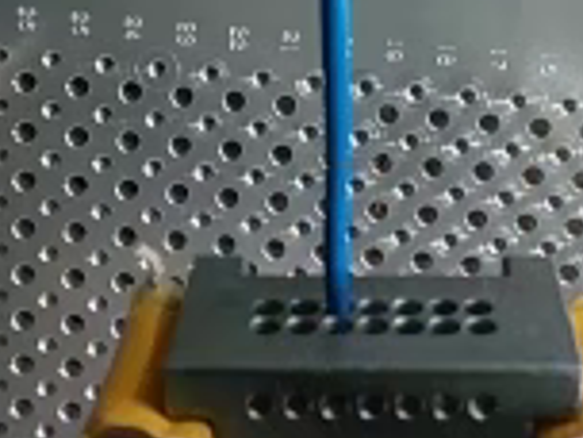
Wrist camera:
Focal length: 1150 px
The distance from the camera to the spot at pixel 370,186 is 46 centimeters.
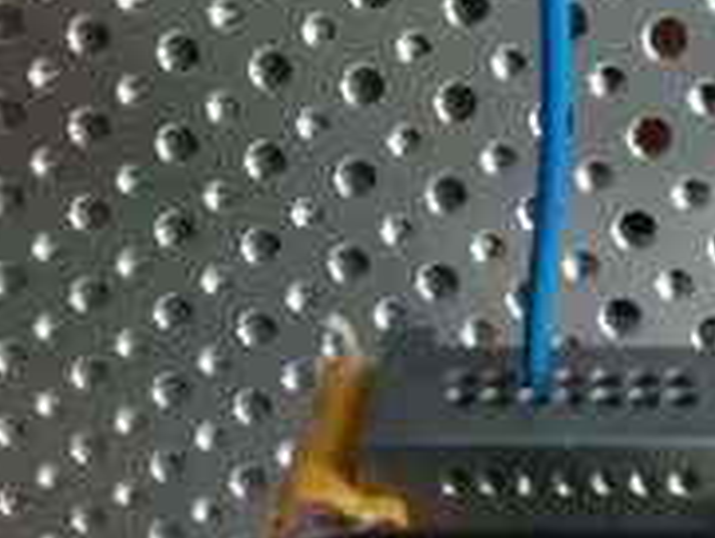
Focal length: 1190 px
The distance from the camera to the spot at pixel 270,421 is 28 centimeters.
